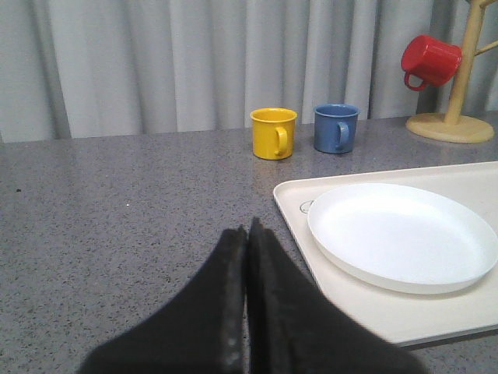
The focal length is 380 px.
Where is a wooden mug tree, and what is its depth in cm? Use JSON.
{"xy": [454, 128], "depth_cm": 72.5}
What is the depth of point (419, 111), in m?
0.861
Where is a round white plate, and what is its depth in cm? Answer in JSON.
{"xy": [401, 238], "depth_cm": 41.9}
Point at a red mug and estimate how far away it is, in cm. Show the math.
Pixel: (433, 60)
Endpoints: (403, 56), (453, 74)
Span in the image = √((453 - 403)² + (74 - 56)²) = 53 px
True span ≈ 9.3 cm
Depth = focal length × true span / span in the image = 380 × 9.3 / 53 = 66.7 cm
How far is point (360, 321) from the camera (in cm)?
31.2
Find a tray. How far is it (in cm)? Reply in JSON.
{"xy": [405, 319], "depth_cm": 31.5}
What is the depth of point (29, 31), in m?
0.670
